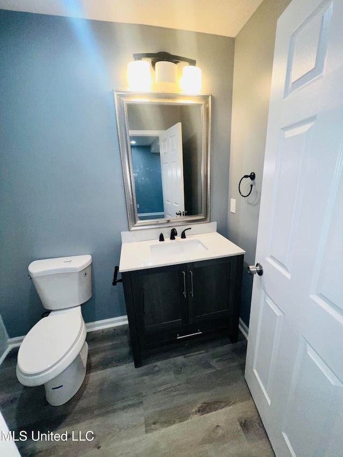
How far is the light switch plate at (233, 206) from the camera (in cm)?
160.3
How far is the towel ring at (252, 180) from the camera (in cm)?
127.9
